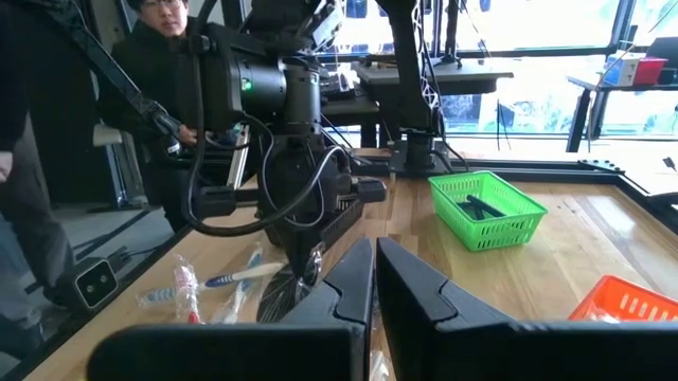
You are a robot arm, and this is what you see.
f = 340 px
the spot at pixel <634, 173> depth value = 0.63 metres.
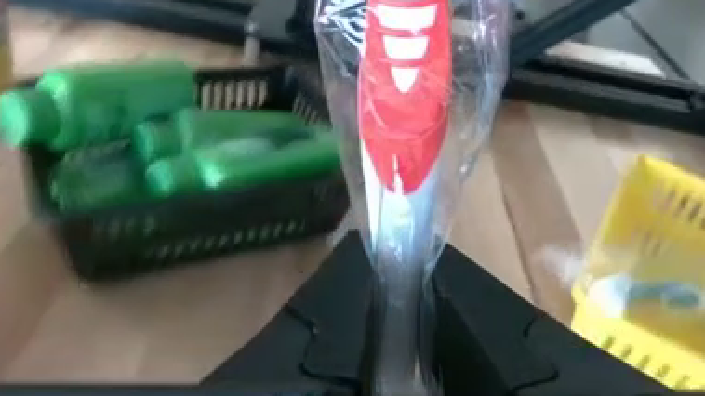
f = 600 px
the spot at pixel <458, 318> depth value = 0.07 metres.
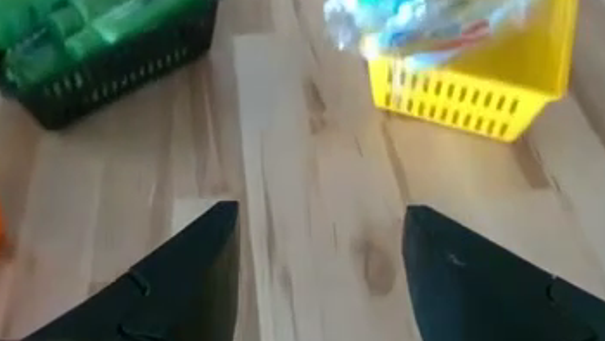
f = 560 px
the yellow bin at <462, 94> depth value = 0.32 metres.
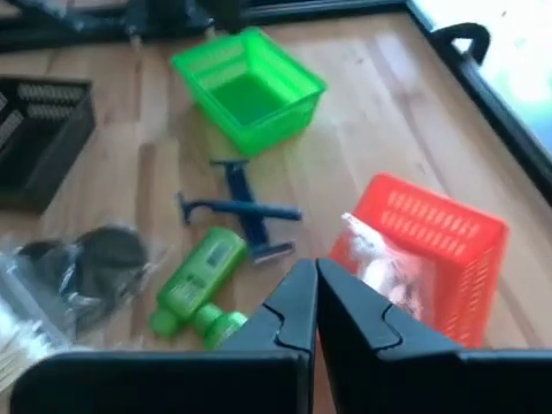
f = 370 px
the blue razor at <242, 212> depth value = 0.35 metres.
